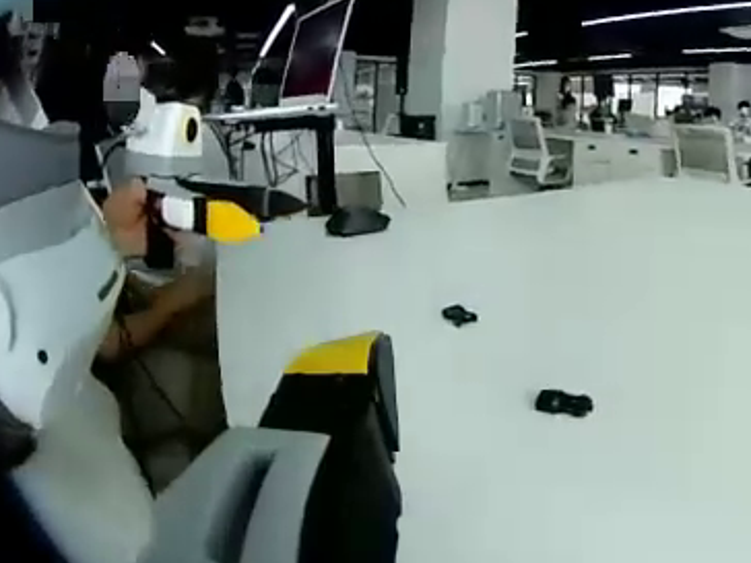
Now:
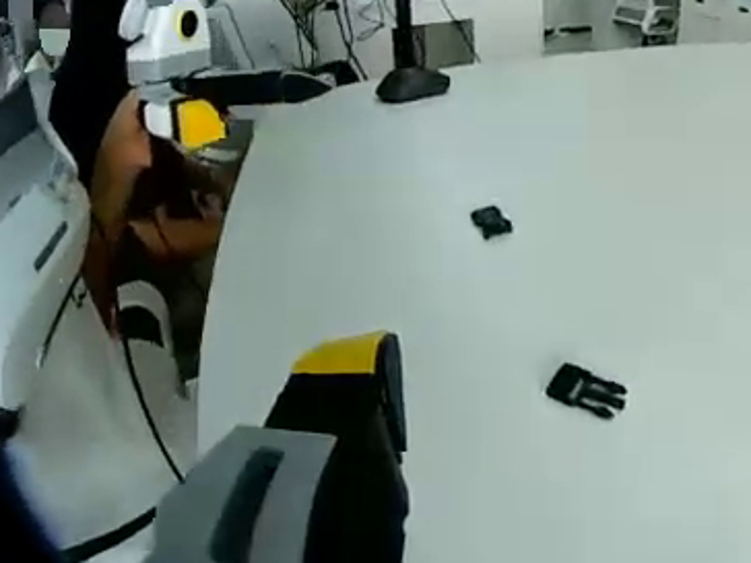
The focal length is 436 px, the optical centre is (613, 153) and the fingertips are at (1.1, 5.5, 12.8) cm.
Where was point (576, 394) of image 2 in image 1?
[557, 405]
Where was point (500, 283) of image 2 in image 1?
[480, 350]
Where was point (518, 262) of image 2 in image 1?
[486, 340]
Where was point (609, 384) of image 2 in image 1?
[581, 398]
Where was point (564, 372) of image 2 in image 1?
[543, 394]
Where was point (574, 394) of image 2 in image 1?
[555, 405]
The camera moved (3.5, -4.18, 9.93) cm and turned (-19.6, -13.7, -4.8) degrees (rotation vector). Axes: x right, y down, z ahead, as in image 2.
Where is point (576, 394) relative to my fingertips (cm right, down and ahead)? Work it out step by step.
Match in image 1: (557, 405)
Lens distortion: significant, but it mostly cancels in the depth
With the camera's turn undone = (557, 405) rotated by (19.6, 13.7, 4.8) degrees = (650, 231)
Shift in y = 231 - 394 = -163 px
Pixels from centre = 231 - 153 = 78 px
Depth = (focal length * move down - pixels from centre * move ahead) / shift = (436 * (-4.18) - 78 * 9.93) / (-163) = (-1822.48 - 774.54) / (-163) = -2597.02 / (-163) = 15.9 cm
Right of the camera ≈ -1.5 cm
Down from the camera ≈ 9.9 cm
From the fingertips = (right, down, depth) - fingertips = (-1.5, 9.9, 15.9) - (1.1, 5.5, 12.8) = (-2.6, 4.4, 3.1) cm
Is that point where the fingertips would close? no
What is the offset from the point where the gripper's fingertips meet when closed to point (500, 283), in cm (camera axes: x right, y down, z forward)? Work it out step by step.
Match in image 1: (480, 350)
Lens distortion: too large to triangulate
Estimated depth ≈ 23.9 cm
Right of the camera ≈ -6.6 cm
Down from the camera ≈ 7.6 cm
From the fingertips = (right, down, depth) - fingertips = (-6.6, 7.6, 23.9) - (1.1, 5.5, 12.8) = (-7.7, 2.1, 11.1) cm
Is that point where the fingertips would close? no
